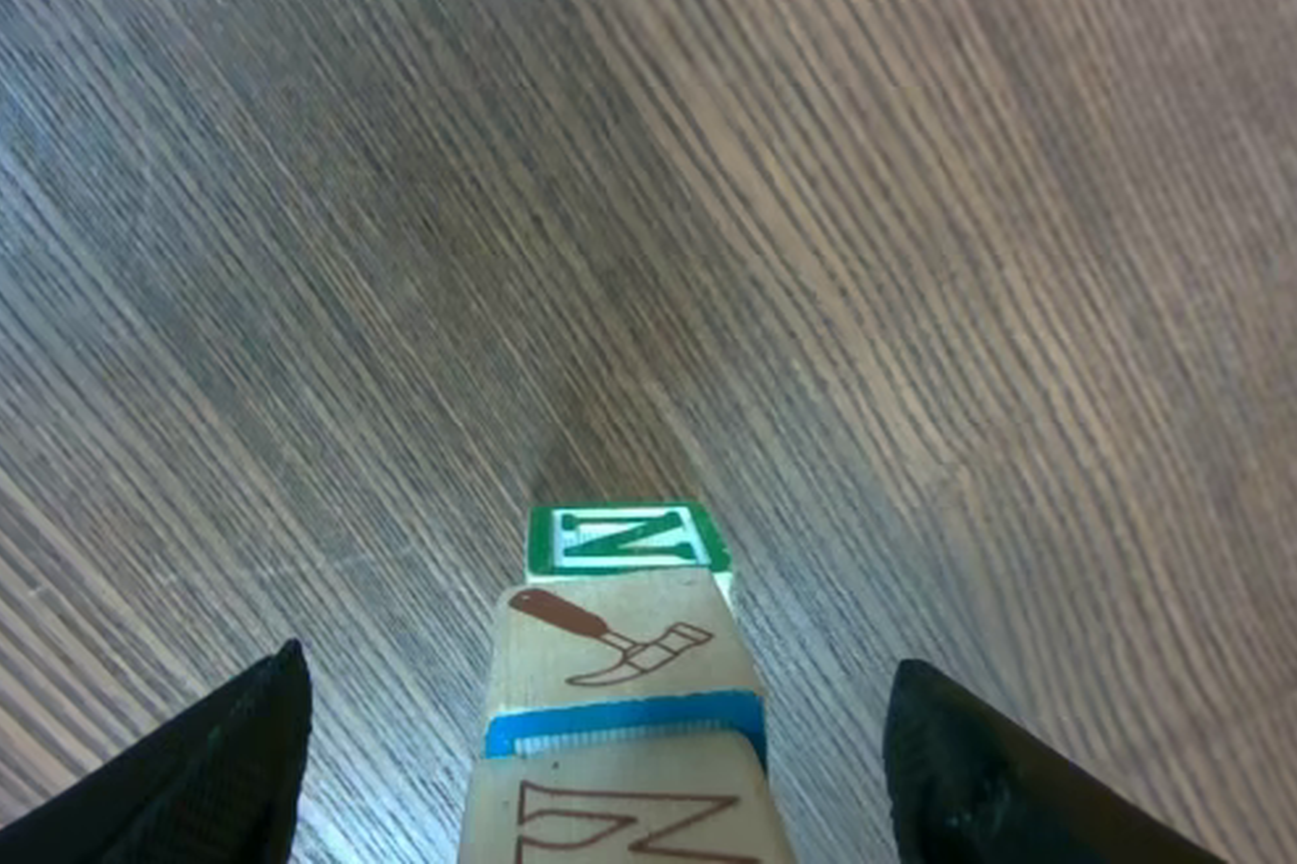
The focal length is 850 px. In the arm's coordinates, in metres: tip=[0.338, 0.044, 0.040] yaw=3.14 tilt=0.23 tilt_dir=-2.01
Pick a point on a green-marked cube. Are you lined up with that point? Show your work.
Green-marked cube: pixel (592, 539)
Where the gripper would land: (595, 703)
Gap right in the picture ≈ 0.003 m
Gap up in the picture ≈ 0.004 m
Picture right, in the arm's axes = (cos(yaw), sin(yaw)) = (cos(3.14), sin(3.14)) = (-1.000, 0.002)
Picture up, in the arm's axes = (-sin(yaw), cos(yaw)) = (-0.002, -1.000)
Move = gap right × picture right + gap up × picture up = 0.003 × (-1.000, 0.002) + 0.004 × (-0.002, -1.000) = (-0.003, -0.004) m
Target = tip + move = (0.338, 0.044) + (-0.003, -0.004) = (0.335, 0.040) m
Distance to move = √((-0.003)² + (-0.004)²) = 0.005 m
Lined up (within 0.02 m)? 0.005 < 0.02, so yes
